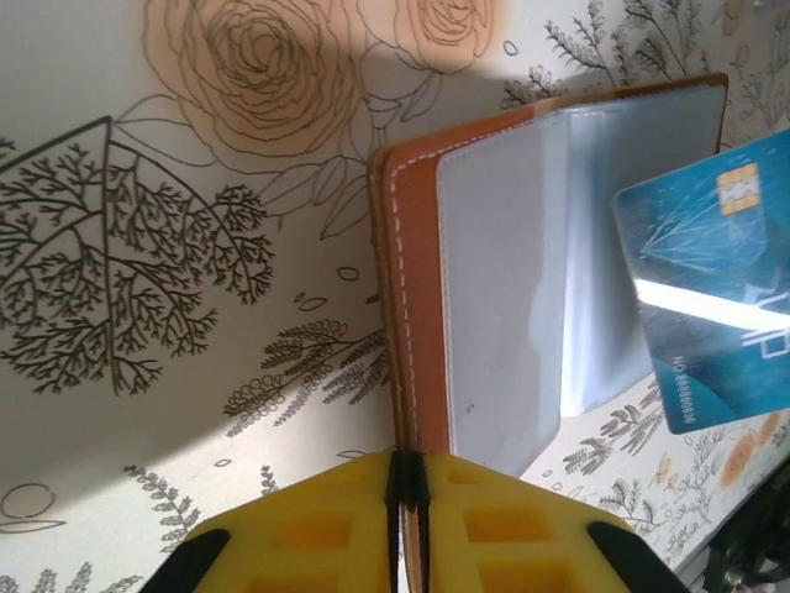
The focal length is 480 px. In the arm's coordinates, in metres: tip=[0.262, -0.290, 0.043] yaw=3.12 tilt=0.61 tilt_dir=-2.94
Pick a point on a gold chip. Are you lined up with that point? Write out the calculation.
Gold chip: at (737, 188)
Spot straight below the gripper: (339, 408)
Gap right in the picture ≈ 0.088 m
Gap up in the picture ≈ 0.049 m
Picture right, in the arm's axes = (cos(yaw), sin(yaw)) = (cos(3.12), sin(3.12)) = (-1.000, 0.022)
Picture up, in the arm's axes = (-sin(yaw), cos(yaw)) = (-0.022, -1.000)
Move = gap right × picture right + gap up × picture up = 0.088 × (-1.000, 0.022) + 0.049 × (-0.022, -1.000) = (-0.089, -0.047) m
Target = tip + move = (0.262, -0.290) + (-0.089, -0.047) = (0.173, -0.337) m
Distance to move = √((-0.089)² + (-0.047)²) = 0.101 m
Lined up (within 0.02 m)? 0.101 ≥ 0.02, so no
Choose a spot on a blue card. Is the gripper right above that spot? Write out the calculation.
Blue card: at (710, 297)
Spot straight below the gripper: (339, 408)
Gap right in the picture ≈ 0.091 m
Gap up in the picture ≈ 0.021 m
Picture right, in the arm's axes = (cos(yaw), sin(yaw)) = (cos(3.12), sin(3.12)) = (-1.000, 0.022)
Picture up, in the arm's axes = (-sin(yaw), cos(yaw)) = (-0.022, -1.000)
Move = gap right × picture right + gap up × picture up = 0.091 × (-1.000, 0.022) + 0.021 × (-0.022, -1.000) = (-0.091, -0.019) m
Target = tip + move = (0.262, -0.290) + (-0.091, -0.019) = (0.171, -0.309) m
Distance to move = √((-0.091)² + (-0.019)²) = 0.093 m
Lined up (within 0.02 m)? 0.093 ≥ 0.02, so no
